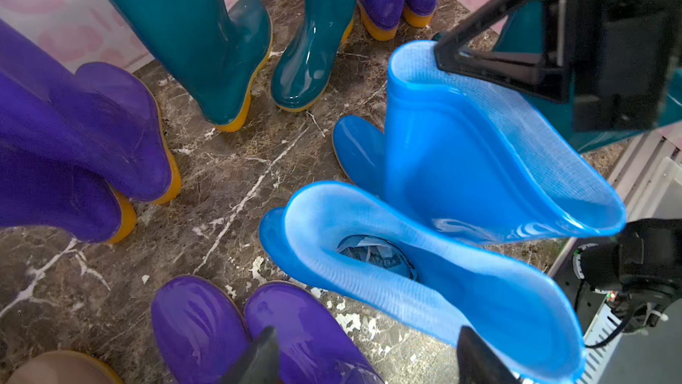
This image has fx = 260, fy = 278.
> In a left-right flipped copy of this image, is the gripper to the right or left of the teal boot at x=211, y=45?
Left.
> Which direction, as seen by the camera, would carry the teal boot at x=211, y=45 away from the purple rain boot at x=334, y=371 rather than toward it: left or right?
Left.
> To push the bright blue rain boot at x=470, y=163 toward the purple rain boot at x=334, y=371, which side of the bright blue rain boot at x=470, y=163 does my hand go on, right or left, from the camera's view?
Right.
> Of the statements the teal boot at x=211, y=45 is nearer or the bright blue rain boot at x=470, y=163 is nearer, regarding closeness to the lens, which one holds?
The bright blue rain boot is nearer.
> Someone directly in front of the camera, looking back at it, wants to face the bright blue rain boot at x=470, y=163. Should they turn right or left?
Left.
